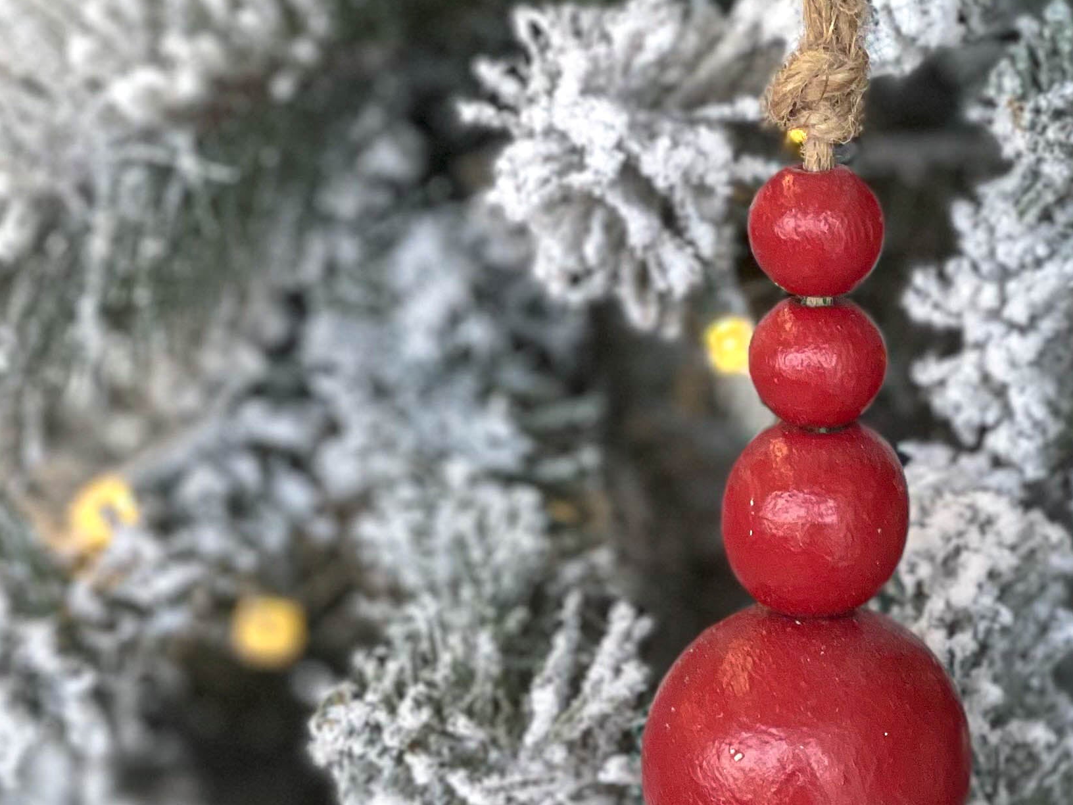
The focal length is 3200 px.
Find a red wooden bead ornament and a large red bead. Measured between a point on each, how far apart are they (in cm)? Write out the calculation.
Red wooden bead ornament: at (803, 739), depth: about 37.0 cm
Large red bead: at (806, 765), depth: about 37.0 cm
Gap in the image plane: about 0.3 cm
Depth gap = 37.0 - 37.0 = 0.0 cm
Distance = sqrt(gap in the image plane^2 + depth gap^2) = sqrt(0.3^2 + 0.0^2) = 0.3 cm
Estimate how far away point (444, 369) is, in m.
0.50
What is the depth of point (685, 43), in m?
0.41
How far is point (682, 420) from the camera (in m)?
0.53
